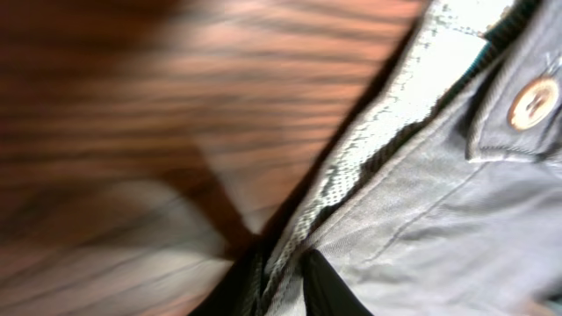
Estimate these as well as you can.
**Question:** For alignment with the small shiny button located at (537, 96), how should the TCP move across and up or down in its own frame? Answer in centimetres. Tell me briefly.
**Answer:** Go 8.8 cm right and 4.9 cm up.

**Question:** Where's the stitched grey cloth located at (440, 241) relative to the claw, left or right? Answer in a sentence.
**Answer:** The stitched grey cloth located at (440, 241) is positioned to the gripper's right.

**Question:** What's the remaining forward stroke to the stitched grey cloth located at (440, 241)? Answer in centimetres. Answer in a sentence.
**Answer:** The approach-axis offset between the TCP and the stitched grey cloth located at (440, 241) is 3.6 cm.

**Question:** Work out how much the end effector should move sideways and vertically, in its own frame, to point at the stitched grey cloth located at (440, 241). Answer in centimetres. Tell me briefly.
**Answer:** Go 7.8 cm right and 2.5 cm down.

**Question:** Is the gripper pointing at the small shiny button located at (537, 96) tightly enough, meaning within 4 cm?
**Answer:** No.

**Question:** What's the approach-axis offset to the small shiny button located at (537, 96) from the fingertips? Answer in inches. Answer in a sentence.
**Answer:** Moving straight along its axis, the tool tip reaches the level of the small shiny button located at (537, 96) after 1.0 in.

